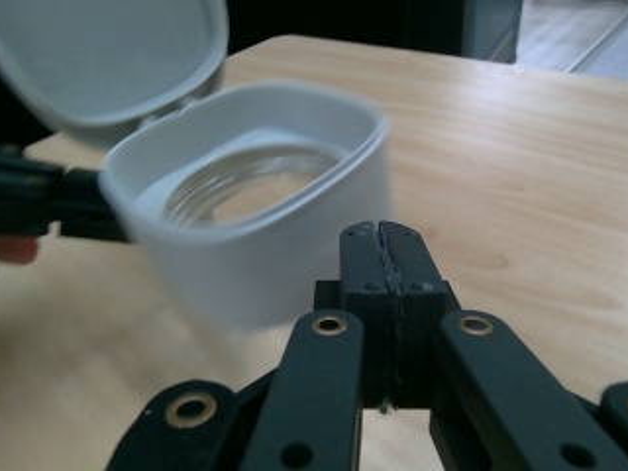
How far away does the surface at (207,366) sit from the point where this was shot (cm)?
19.4 centimetres
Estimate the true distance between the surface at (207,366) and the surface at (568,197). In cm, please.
21.4 centimetres
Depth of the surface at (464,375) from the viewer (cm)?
6.0 centimetres
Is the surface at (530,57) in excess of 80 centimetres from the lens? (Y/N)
Y
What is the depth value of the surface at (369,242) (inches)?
3.9 inches
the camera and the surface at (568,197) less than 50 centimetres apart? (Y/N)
Y
